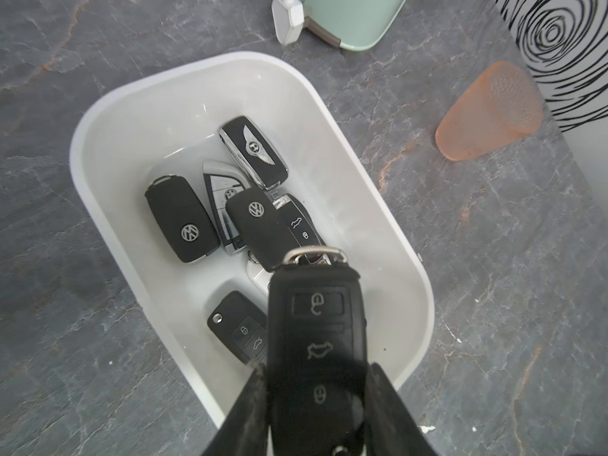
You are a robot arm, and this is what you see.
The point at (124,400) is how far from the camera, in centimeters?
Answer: 18.3 cm.
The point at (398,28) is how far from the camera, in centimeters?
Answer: 33.2 cm.
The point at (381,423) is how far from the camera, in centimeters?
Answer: 6.6 cm.
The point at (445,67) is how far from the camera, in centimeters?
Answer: 34.1 cm.
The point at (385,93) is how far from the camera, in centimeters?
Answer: 30.3 cm.
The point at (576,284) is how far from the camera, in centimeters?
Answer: 32.1 cm.
